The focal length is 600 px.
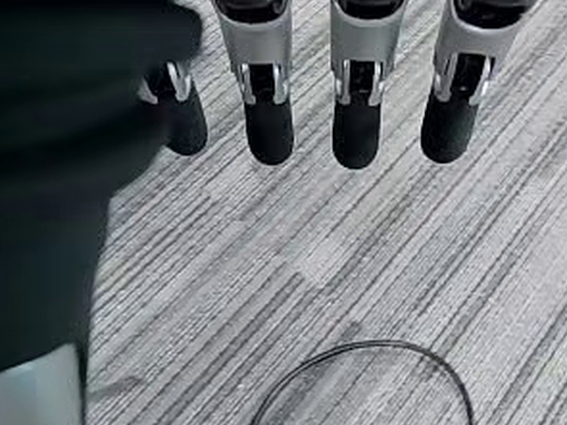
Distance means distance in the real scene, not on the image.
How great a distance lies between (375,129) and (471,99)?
40 mm

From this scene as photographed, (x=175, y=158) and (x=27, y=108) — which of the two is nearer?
(x=27, y=108)

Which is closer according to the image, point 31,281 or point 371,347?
point 31,281

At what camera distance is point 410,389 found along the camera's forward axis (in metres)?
0.506

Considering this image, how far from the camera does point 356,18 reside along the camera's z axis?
15.2cm

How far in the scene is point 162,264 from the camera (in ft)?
1.712

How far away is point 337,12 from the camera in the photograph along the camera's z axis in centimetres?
15.4

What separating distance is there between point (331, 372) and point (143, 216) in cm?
21.2

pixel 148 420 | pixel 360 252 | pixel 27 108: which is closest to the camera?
pixel 27 108

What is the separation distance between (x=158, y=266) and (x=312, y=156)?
7.30 inches

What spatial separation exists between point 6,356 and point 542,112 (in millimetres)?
704

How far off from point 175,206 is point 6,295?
493 mm

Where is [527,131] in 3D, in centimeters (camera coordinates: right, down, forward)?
(26.3, -8.6, 66.5)

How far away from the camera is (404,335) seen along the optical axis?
1.736 feet

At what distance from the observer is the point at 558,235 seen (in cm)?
60.9

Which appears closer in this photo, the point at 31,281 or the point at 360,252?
the point at 31,281

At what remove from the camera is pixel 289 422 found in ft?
1.559

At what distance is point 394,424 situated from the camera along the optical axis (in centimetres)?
48.9

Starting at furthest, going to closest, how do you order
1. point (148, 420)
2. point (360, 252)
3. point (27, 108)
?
1. point (360, 252)
2. point (148, 420)
3. point (27, 108)

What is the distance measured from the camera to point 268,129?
0.632 ft

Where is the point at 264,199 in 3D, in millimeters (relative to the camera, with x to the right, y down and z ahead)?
(-18, -12, 569)

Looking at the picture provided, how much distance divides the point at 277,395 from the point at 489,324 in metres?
0.213

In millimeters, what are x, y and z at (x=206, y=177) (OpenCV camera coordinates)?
(-70, -30, 569)
